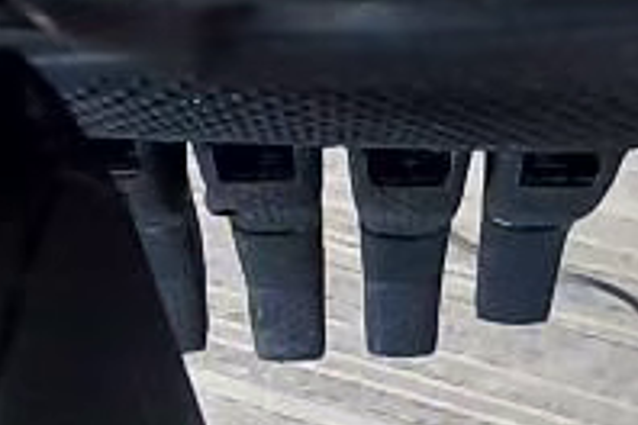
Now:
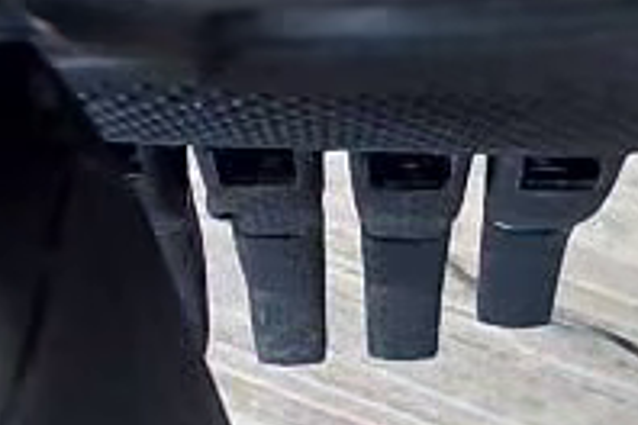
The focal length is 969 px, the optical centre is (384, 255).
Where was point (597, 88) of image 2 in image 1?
on the gripper
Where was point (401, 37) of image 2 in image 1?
on the gripper
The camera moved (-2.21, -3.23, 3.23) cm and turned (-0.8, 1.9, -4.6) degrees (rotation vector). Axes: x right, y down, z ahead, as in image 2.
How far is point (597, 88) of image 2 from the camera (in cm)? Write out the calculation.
In image 1: it moves with the camera, so can't triangulate
Depth ~ 7.9 cm
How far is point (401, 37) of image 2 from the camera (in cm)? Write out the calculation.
In image 1: it moves with the camera, so can't triangulate
Depth ~ 7.0 cm
